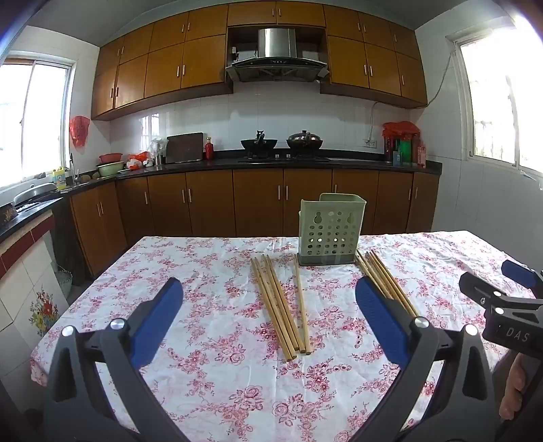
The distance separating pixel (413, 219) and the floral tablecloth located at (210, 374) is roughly 6 ft.
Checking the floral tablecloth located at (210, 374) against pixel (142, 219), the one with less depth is the floral tablecloth located at (210, 374).
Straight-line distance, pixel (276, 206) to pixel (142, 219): 4 ft.
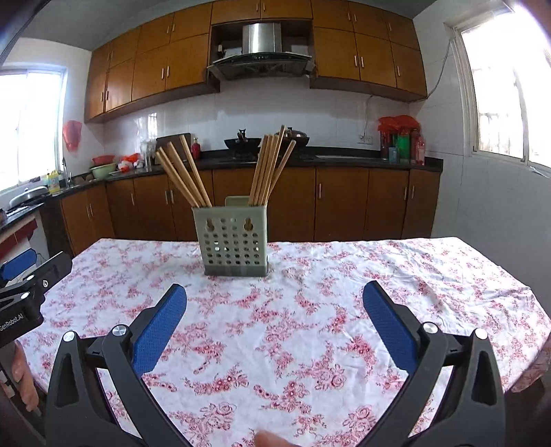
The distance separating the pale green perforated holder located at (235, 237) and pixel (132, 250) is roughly 1 ft.
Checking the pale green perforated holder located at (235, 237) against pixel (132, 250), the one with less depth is the pale green perforated holder located at (235, 237).
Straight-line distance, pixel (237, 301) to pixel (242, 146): 5 ft.
